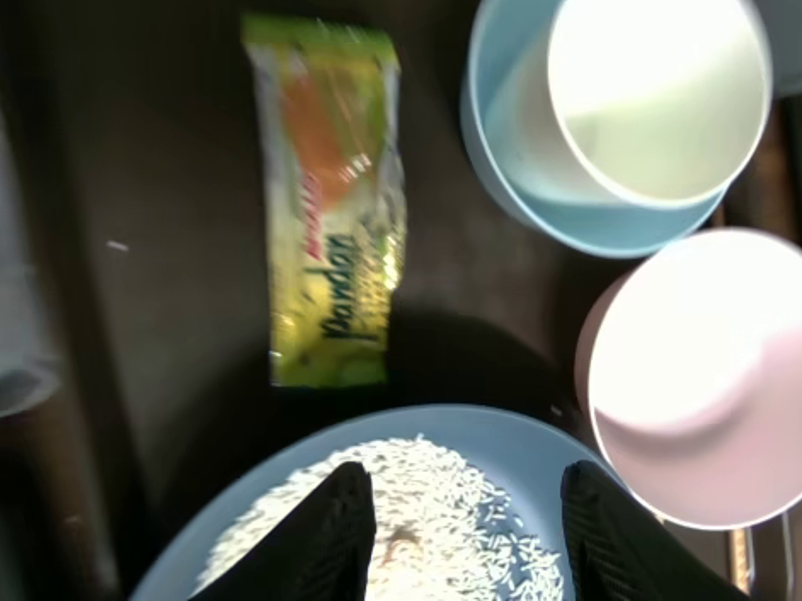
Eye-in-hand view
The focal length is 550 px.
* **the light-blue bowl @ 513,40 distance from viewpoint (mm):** 198
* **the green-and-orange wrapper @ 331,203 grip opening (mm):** 50
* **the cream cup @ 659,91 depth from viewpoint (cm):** 18.9
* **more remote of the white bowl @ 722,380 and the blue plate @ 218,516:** white bowl
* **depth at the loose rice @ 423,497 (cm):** 22.9
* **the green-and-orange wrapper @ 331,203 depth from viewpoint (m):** 0.205
